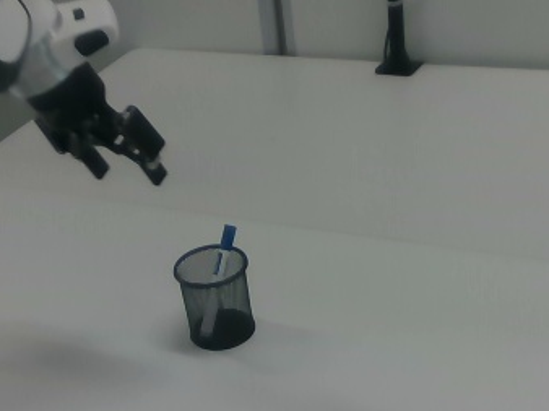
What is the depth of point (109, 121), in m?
1.025
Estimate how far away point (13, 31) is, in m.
0.870
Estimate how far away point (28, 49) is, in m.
0.936
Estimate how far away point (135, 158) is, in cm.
105.1
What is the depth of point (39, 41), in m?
0.938
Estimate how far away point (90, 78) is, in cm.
100.3
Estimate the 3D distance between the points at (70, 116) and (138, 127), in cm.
7.1
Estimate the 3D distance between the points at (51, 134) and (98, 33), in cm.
17.7
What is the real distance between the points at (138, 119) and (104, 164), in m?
0.140
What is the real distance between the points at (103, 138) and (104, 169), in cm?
10.6
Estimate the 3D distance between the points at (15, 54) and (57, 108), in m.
0.129
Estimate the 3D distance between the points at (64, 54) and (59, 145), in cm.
17.3
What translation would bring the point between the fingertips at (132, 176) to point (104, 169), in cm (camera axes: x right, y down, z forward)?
-3.5, -1.0, 2.5
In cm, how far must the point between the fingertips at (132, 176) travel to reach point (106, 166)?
4.5
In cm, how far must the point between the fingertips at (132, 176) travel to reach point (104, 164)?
4.5
